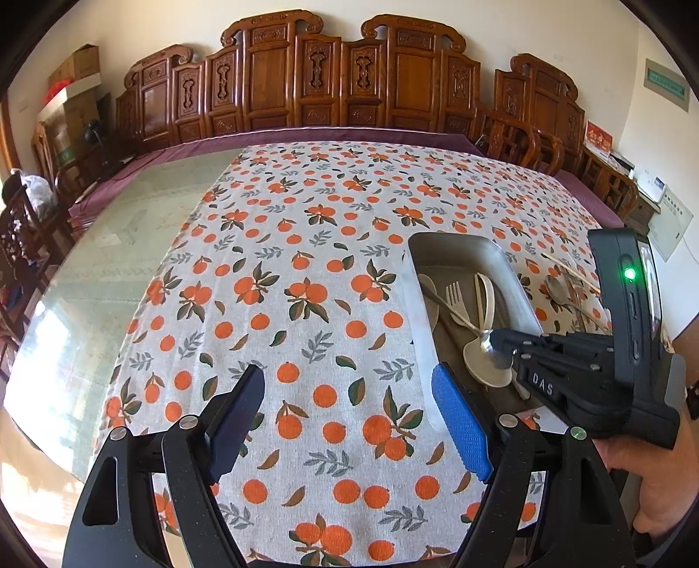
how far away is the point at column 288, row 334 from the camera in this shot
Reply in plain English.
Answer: The point at column 288, row 334 has a depth from the camera of 26.5 cm.
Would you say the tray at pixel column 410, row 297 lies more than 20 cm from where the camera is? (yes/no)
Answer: Yes.
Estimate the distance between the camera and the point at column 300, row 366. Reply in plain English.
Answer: The camera's distance to the point at column 300, row 366 comes out to 24.3 cm.
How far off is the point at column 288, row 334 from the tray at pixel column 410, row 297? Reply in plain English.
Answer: From the tray at pixel column 410, row 297 to the point at column 288, row 334 it is 12.8 cm.
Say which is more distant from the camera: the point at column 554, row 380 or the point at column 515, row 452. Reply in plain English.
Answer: Comparing the point at column 515, row 452 and the point at column 554, row 380, the more distant object is the point at column 554, row 380.
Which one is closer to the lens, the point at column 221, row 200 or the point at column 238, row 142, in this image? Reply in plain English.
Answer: Comparing how far the point at column 221, row 200 and the point at column 238, row 142 are from the camera, the nearer is the point at column 221, row 200.
